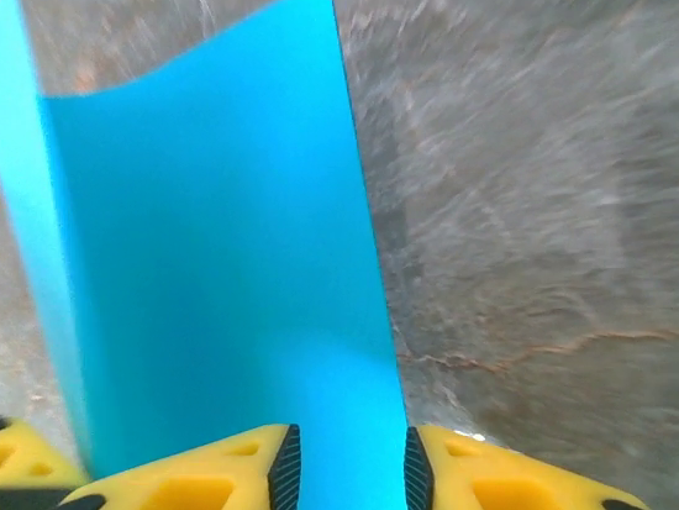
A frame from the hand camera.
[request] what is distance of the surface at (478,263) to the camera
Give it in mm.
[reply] 92
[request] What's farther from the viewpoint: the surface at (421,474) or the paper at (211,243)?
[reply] paper at (211,243)
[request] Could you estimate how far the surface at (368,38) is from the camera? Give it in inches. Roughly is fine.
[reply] 4
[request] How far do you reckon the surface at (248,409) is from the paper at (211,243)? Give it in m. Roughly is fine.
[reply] 0.05
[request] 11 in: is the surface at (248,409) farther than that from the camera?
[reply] nope
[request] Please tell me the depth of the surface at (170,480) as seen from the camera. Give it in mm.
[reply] 70
